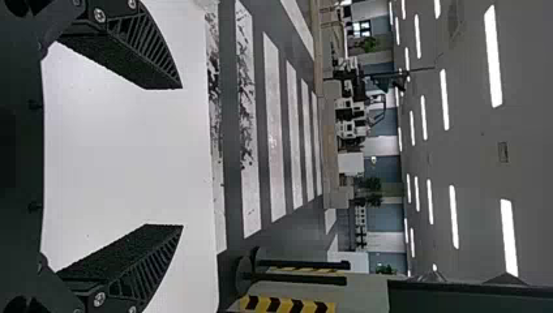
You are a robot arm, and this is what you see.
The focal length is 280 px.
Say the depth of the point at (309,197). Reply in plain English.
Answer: Looking through the camera, the point at (309,197) is about 5208 millimetres away.
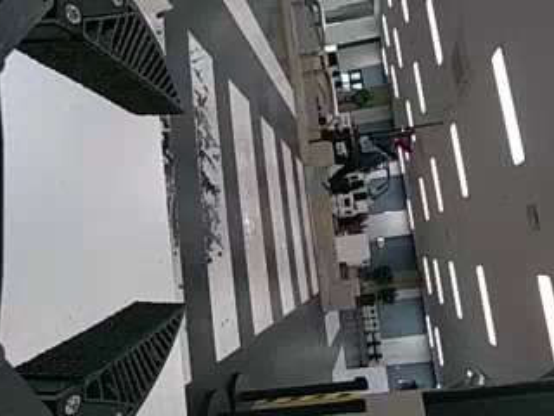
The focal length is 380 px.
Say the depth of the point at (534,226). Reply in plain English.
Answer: Looking through the camera, the point at (534,226) is about 3530 millimetres away.
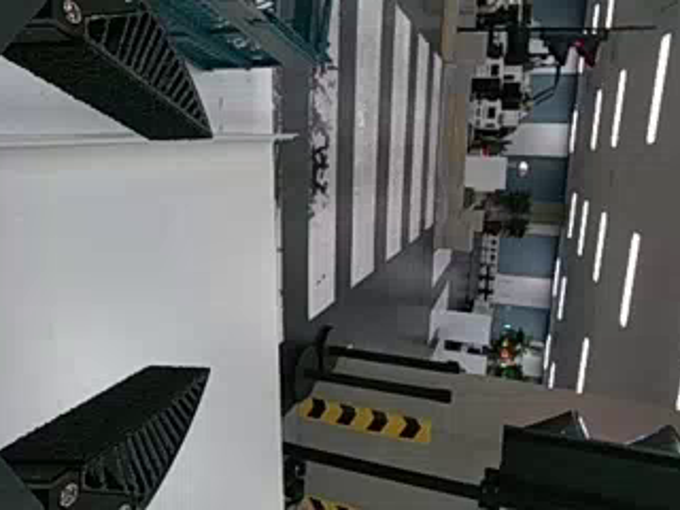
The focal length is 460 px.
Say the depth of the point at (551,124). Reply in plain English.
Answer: Looking through the camera, the point at (551,124) is about 12694 millimetres away.
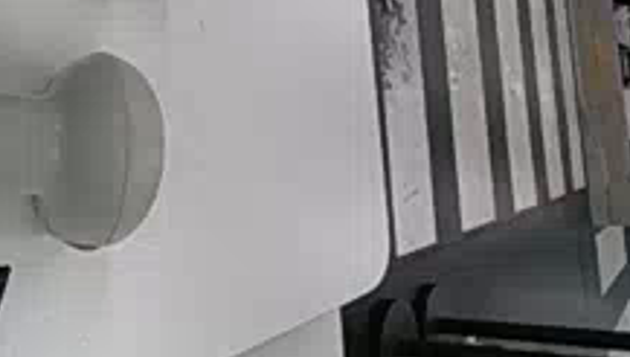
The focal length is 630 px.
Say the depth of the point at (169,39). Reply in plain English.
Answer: Looking through the camera, the point at (169,39) is about 314 millimetres away.
